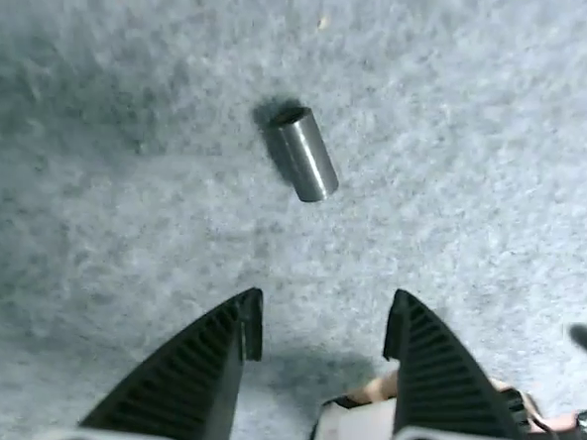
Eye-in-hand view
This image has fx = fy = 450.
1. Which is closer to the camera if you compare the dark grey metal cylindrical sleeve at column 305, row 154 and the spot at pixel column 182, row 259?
the dark grey metal cylindrical sleeve at column 305, row 154
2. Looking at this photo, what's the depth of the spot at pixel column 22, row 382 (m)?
0.249 m
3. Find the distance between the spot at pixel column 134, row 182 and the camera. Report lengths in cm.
18.9 cm
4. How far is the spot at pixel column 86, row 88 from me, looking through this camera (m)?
0.170 m
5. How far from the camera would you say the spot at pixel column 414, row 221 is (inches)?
7.9 in
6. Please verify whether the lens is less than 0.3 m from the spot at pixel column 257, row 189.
yep
